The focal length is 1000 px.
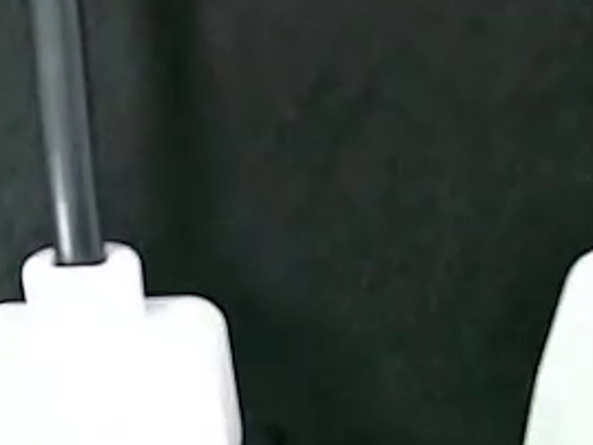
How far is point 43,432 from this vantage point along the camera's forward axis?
99 millimetres

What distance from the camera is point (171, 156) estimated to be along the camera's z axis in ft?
0.392

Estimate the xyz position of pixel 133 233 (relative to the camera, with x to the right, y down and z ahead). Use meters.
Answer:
(-0.020, 0.001, 0.122)

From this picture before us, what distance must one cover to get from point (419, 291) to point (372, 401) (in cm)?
1.7

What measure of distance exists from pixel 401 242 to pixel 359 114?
17mm

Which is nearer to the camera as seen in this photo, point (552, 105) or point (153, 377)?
point (153, 377)

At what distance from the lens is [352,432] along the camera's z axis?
0.135 m

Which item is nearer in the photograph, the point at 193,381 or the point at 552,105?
the point at 193,381

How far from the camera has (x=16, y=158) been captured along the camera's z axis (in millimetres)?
112

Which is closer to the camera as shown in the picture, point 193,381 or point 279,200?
point 193,381

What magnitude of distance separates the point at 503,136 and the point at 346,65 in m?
0.021

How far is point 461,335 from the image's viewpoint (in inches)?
5.18

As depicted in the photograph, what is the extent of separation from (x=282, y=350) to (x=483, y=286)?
0.026 metres

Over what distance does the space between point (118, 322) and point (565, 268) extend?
59 mm

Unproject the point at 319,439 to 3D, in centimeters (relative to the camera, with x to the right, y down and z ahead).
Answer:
(0.3, 2.9, 13.5)

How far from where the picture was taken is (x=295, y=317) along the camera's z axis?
0.128 metres

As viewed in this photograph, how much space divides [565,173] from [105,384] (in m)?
0.062

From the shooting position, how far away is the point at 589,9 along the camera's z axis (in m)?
0.122

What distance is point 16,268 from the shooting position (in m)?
0.116

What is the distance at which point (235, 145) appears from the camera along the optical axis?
4.72 inches

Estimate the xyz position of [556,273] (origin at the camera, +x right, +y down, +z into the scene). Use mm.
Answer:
(32, 7, 131)
